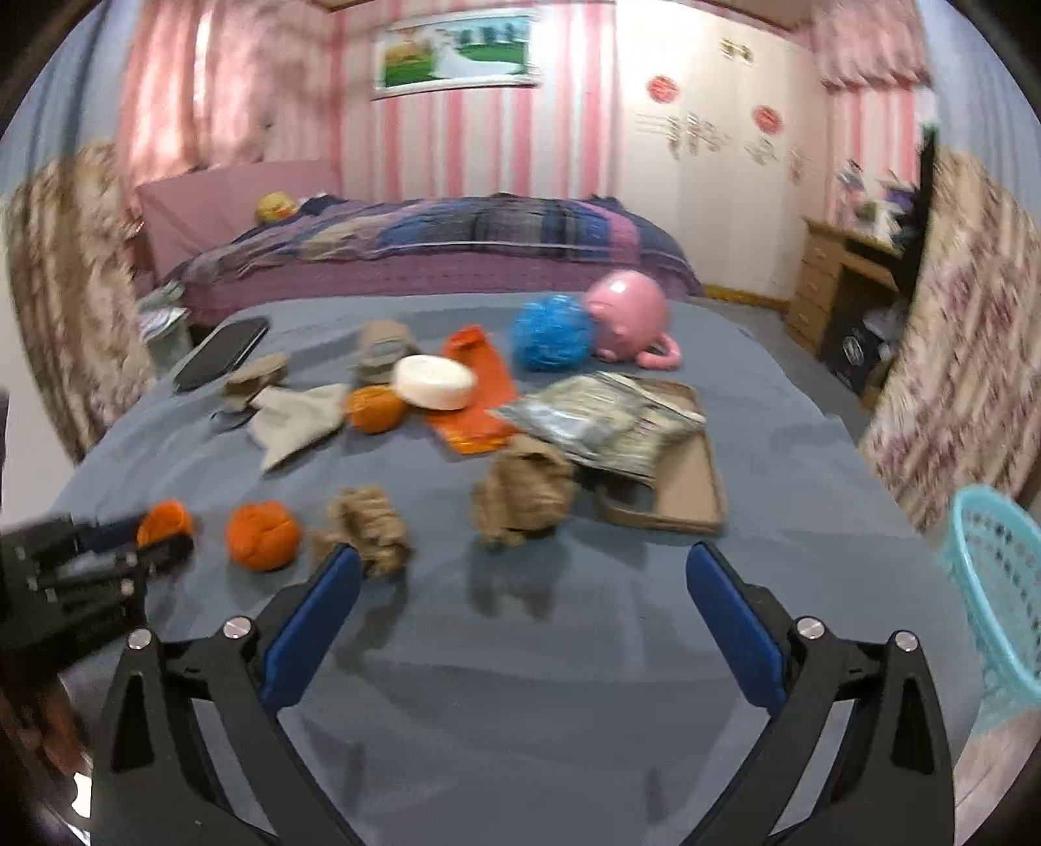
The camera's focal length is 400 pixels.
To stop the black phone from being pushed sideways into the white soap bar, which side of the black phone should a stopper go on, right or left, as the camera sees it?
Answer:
Right
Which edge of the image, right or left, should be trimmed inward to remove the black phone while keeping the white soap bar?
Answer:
Left
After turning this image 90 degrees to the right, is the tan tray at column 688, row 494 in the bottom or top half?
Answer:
Bottom
